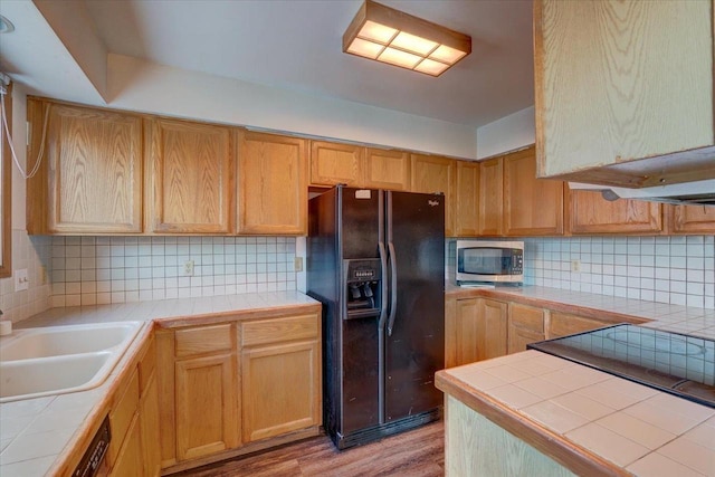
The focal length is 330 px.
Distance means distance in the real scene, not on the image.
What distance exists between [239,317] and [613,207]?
2.46m

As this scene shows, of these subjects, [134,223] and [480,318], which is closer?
[134,223]

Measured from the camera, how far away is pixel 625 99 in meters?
0.52

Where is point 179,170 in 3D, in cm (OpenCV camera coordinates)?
(-109, -42, 203)

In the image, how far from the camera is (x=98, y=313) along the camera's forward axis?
6.14 feet

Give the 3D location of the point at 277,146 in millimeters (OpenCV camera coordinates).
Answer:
(-550, -631, 2285)

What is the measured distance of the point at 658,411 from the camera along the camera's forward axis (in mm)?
717

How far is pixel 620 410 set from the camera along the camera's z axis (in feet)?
2.36

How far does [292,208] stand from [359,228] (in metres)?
0.55

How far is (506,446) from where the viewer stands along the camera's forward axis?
2.60 feet

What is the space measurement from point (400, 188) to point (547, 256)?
4.71 feet

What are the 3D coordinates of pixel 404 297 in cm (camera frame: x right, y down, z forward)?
(32, 39, 221)

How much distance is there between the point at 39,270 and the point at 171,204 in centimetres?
78

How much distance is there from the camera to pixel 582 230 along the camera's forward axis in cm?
234

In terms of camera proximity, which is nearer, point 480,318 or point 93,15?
point 93,15

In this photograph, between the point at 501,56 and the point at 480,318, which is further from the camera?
the point at 480,318

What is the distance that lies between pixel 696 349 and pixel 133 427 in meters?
2.09

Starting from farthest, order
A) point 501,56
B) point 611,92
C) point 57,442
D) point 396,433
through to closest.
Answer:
point 396,433 → point 501,56 → point 57,442 → point 611,92

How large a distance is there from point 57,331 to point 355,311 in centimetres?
148

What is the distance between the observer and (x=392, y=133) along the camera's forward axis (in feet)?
8.71

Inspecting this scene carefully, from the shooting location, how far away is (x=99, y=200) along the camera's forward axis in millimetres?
1863

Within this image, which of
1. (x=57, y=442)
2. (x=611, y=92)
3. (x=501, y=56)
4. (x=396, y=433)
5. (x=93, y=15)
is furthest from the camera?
(x=396, y=433)

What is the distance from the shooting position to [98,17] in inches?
59.9
